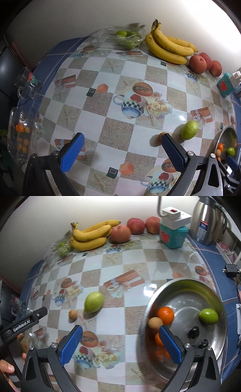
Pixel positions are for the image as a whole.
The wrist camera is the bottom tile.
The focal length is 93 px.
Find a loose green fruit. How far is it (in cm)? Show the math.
Location: (93, 303)
Edge pixels: (93, 291), (93, 312)
Span in pixels = 312 - 291 = 21 px
Real span: about 4.6 cm
Distance from the camera = focal length * real span / span in pixels = 93 * 4.6 / 21 = 20.4 cm
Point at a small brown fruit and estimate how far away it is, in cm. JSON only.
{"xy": [73, 314], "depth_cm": 20.8}
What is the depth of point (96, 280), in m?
0.252
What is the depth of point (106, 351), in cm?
18.1
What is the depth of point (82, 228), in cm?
32.6
